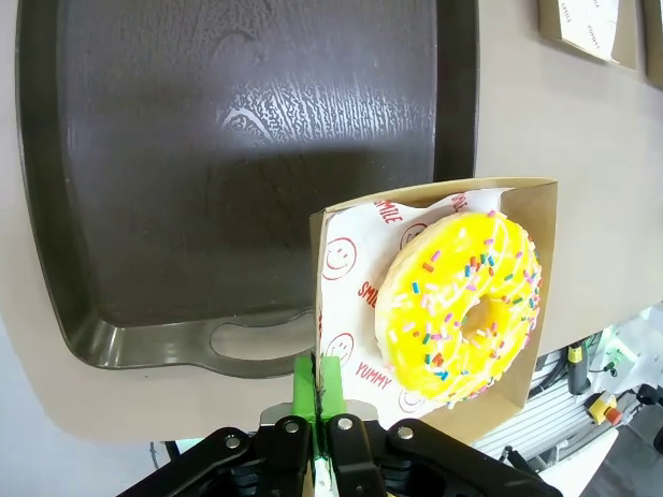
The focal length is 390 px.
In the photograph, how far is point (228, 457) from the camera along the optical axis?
82 mm

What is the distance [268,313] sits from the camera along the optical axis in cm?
27.4

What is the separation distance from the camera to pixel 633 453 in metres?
2.685

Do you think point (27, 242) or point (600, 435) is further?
point (600, 435)

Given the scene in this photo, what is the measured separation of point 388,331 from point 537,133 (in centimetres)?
25.5

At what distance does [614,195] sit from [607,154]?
54mm

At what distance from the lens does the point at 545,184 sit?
0.576 feet

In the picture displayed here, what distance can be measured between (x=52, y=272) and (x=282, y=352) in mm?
172

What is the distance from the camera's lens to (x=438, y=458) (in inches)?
3.20

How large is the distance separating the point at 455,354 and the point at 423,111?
0.553 ft

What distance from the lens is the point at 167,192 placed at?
225mm

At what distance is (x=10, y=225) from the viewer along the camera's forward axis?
196mm

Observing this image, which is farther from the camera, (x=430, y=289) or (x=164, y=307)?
(x=164, y=307)

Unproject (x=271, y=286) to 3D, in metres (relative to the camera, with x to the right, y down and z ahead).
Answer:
(-0.042, 0.026, 0.267)

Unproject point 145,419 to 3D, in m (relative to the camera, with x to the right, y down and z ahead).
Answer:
(-0.153, 0.140, 0.274)

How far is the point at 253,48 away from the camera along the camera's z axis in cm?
21.1

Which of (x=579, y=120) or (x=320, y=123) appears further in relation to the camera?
(x=579, y=120)

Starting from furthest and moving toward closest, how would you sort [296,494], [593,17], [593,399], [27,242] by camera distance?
[593,399] → [593,17] → [27,242] → [296,494]

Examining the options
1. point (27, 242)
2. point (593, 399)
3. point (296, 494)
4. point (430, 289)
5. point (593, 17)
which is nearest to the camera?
point (296, 494)

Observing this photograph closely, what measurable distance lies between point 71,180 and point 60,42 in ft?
0.292

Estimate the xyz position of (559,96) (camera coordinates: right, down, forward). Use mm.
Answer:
(207, -140, 294)

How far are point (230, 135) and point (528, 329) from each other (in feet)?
0.671

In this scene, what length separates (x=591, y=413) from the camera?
80.1cm
